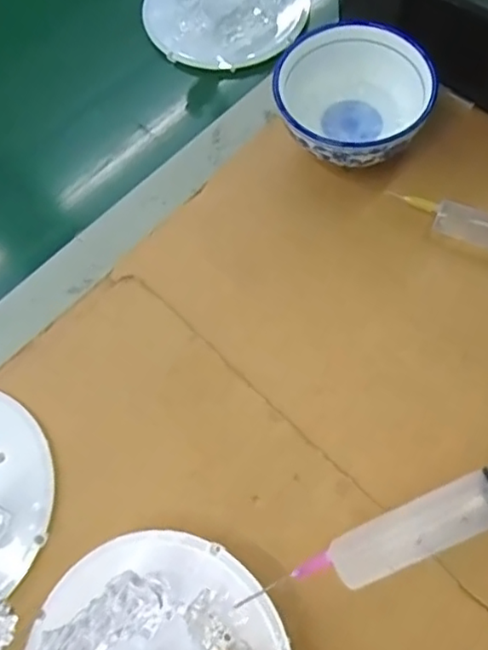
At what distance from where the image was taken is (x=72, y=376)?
36.7cm

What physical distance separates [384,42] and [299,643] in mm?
356

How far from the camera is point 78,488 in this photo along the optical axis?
345 millimetres

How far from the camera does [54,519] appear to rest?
339 mm

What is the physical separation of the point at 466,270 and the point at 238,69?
9.31 inches

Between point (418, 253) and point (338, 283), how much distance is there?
0.06 m

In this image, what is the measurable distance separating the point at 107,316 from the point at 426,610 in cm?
23.7

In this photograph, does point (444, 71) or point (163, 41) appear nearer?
point (444, 71)

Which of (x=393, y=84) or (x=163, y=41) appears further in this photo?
(x=163, y=41)

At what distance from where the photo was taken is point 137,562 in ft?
0.98

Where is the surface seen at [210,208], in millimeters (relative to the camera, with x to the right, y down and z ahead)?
(-21, -77, 395)

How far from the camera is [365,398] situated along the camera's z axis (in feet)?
1.12

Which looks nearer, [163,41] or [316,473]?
[316,473]

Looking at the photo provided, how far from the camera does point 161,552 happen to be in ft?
0.98

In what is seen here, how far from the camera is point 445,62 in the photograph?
0.40 metres

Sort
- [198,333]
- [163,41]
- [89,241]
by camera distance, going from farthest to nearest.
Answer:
[163,41], [89,241], [198,333]

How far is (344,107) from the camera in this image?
1.321 ft

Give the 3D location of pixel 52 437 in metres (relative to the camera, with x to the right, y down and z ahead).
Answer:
(-0.107, 0.063, 0.354)

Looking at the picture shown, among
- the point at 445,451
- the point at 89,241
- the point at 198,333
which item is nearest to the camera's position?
the point at 445,451

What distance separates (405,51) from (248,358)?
0.737 feet

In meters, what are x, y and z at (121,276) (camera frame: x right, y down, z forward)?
(-0.076, -0.031, 0.383)

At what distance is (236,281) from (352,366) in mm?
87

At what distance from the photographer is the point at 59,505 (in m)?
0.34
